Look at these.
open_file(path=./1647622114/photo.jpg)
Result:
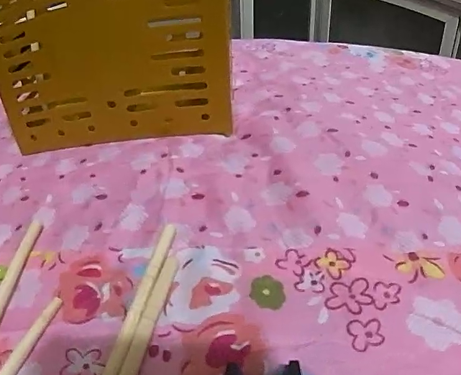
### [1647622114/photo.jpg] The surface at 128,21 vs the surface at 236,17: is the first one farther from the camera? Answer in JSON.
{"result": false}

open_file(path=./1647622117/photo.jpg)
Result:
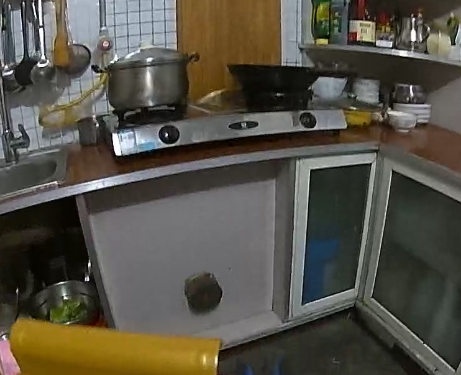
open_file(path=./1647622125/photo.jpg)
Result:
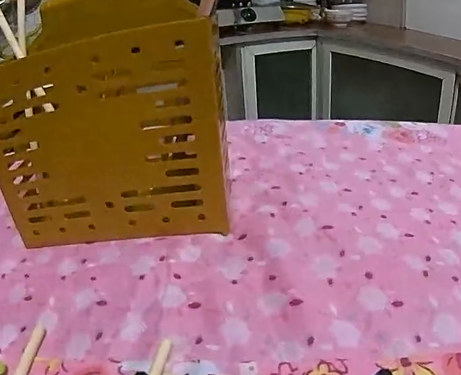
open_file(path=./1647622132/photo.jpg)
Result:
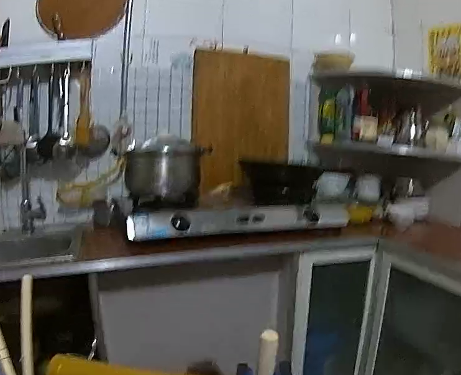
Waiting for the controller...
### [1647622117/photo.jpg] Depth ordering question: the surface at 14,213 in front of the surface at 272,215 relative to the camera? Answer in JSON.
{"result": true}

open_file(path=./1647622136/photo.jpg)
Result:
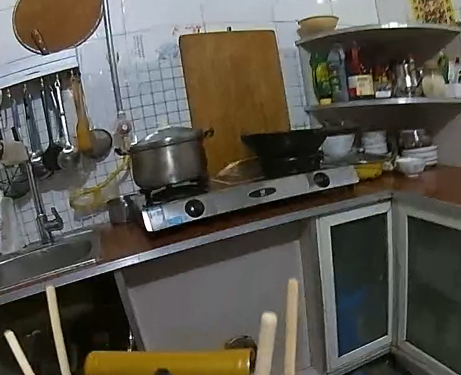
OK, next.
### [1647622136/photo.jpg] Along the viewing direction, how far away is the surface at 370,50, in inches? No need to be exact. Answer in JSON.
{"result_in": 61}

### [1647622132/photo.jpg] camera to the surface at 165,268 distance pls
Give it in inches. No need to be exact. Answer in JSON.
{"result_in": 40}

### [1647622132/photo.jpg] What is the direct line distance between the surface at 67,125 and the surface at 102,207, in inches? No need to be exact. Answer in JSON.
{"result_in": 13}

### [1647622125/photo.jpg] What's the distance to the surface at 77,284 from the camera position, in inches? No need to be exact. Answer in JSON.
{"result_in": 8}

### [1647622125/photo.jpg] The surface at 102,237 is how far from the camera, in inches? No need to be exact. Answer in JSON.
{"result_in": 10}

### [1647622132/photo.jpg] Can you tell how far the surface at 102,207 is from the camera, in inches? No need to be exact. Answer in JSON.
{"result_in": 54}

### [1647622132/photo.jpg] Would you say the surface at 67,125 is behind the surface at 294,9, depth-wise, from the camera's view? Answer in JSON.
{"result": false}

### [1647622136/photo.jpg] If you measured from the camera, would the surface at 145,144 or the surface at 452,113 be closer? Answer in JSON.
{"result": "surface at 145,144"}

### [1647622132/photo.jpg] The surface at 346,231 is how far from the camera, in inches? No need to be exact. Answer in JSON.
{"result_in": 49}

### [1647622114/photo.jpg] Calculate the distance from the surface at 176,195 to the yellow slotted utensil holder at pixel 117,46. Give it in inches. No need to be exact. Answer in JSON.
{"result_in": 4}

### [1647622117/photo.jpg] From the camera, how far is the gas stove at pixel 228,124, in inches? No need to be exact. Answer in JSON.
{"result_in": 41}

